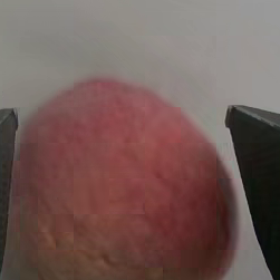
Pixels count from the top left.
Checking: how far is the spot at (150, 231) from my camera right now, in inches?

3.3

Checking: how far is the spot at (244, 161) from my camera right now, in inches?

3.7

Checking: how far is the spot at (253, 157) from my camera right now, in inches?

3.5

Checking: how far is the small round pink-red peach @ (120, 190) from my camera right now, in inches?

3.4

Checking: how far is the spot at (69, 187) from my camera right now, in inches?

3.5

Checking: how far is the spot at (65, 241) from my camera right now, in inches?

3.4

